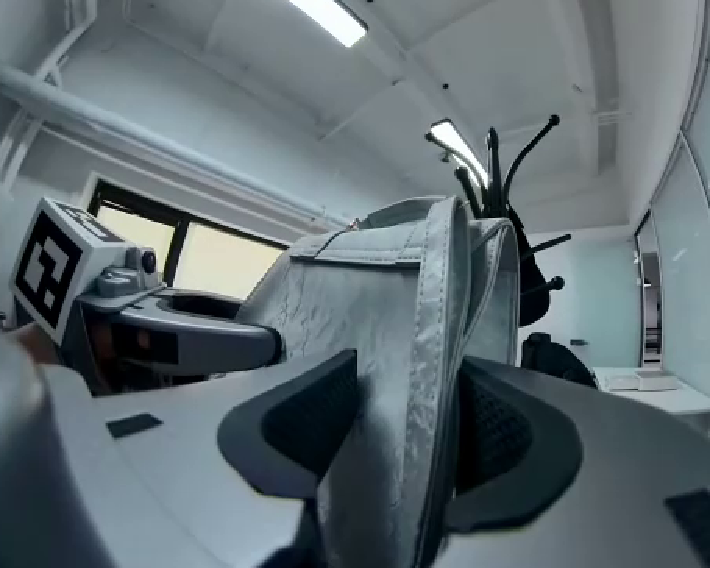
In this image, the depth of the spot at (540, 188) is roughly eight feet.
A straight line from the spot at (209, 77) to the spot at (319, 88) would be four feet long.
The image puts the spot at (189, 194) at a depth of seven feet.
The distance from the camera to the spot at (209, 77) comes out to six feet.
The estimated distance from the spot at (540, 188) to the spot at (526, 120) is four feet.
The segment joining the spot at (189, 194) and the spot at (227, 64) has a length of five feet.
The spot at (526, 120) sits six feet from the camera.
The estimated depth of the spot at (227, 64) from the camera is six feet.
